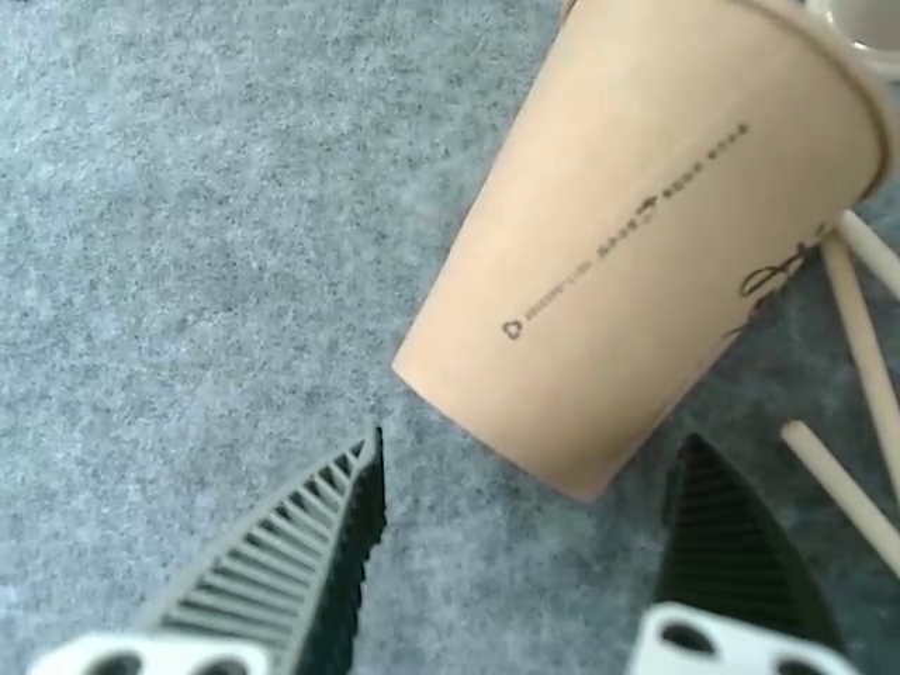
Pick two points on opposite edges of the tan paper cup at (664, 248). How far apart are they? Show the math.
Real size ≈ 5.5 cm
Opposite edges: (518, 116), (746, 322)
Size in the image = √((746 - 518)² + (322 - 116)²) = 307 px
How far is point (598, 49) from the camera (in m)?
0.10
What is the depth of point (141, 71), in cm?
21.9
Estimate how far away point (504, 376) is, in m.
0.11
